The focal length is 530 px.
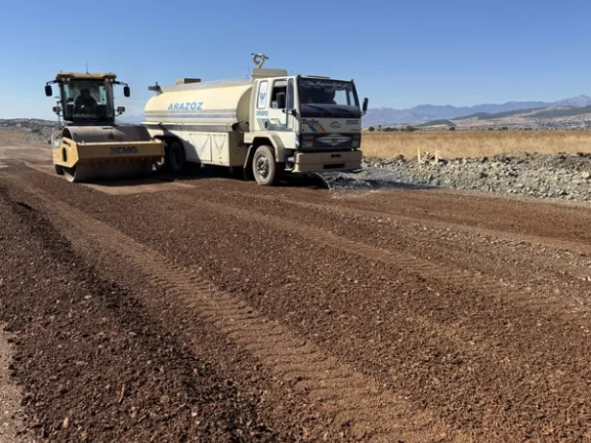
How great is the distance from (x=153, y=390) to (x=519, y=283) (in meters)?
4.06

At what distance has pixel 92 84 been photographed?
1772 cm

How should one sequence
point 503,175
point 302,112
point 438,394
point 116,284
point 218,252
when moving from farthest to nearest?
point 503,175, point 302,112, point 218,252, point 116,284, point 438,394

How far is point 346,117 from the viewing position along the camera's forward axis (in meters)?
13.9

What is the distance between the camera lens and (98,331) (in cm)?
466

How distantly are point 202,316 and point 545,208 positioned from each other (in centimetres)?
861

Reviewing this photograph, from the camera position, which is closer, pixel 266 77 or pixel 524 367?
pixel 524 367

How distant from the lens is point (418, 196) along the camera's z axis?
12571mm

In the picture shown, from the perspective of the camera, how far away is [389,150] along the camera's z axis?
108 ft

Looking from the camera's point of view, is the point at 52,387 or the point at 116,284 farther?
the point at 116,284

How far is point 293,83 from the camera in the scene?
13272mm

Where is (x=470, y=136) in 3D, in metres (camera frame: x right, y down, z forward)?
(13.24, -6.48, 40.13)

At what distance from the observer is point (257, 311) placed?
16.9 ft

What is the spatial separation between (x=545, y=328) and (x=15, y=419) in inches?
166

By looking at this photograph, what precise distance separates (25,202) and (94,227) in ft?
12.8

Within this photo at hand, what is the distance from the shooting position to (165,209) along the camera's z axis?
35.9ft

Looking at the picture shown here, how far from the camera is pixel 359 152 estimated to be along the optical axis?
14.4 meters

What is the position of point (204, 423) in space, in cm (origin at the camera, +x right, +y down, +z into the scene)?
(-56, 125, 324)

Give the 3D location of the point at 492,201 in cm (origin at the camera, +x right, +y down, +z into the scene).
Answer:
(445, -45, 1198)

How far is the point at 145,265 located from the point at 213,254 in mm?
943

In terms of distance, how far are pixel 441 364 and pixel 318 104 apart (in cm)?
1030

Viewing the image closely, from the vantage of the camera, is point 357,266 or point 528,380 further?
point 357,266

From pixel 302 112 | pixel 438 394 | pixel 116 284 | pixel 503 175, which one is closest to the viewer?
pixel 438 394
